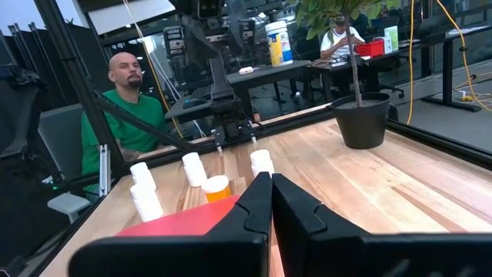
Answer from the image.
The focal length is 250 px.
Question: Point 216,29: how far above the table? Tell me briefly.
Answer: Relative to the table, the height of point 216,29 is 31.3 cm.

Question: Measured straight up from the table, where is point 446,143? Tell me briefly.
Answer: Measured up from the table, point 446,143 is at 1.8 cm.

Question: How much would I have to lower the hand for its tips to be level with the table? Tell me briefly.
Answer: The tool tip's height over the table is 19.6 cm.

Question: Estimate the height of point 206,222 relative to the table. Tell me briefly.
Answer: Point 206,222 is 4.8 cm above the table.

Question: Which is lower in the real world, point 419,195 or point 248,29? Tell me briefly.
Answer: The one that's lower is point 419,195.

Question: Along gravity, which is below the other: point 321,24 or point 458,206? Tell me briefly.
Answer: The one that's lower is point 458,206.

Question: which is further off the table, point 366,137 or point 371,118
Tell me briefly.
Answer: The one that's higher is point 371,118.

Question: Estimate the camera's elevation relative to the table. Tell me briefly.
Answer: The camera is 25.1 cm above the table.

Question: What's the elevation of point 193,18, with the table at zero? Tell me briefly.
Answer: Point 193,18 is 34.8 cm above the table.

